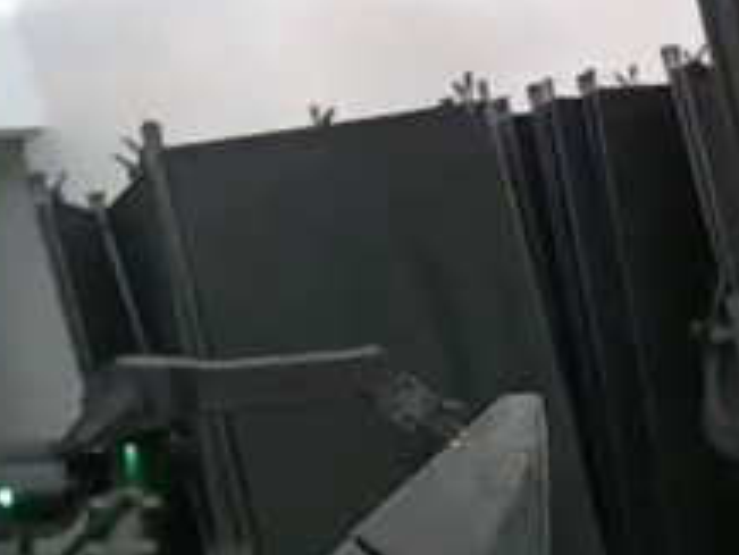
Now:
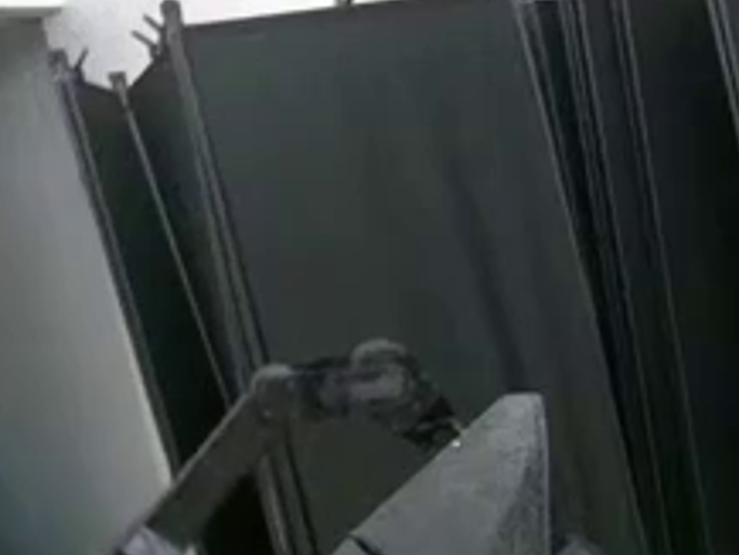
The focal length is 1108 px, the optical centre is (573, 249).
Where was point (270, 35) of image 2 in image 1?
[249, 155]
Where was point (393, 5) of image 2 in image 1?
[370, 123]
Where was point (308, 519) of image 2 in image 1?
out of view
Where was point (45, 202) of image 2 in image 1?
[20, 322]
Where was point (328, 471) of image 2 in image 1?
out of view
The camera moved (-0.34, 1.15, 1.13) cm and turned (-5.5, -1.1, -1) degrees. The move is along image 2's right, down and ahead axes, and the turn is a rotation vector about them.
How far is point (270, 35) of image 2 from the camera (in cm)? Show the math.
In image 1: (249, 155)
Lens distortion: small
Corrected for the turn = (249, 155) rotated by (5.5, 1.1, 1) degrees = (271, 42)
Disparity in y = 42 - 35 = 7 px, too small to triangulate
Depth ≈ 243.8 cm
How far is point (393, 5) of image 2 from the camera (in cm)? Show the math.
In image 1: (370, 123)
Lens distortion: small
Corrected for the turn = (370, 123) rotated by (5.5, 1.1, 1) degrees = (392, 11)
Disparity in y = 11 - 5 = 6 px, too small to triangulate
Depth ≈ 265.7 cm
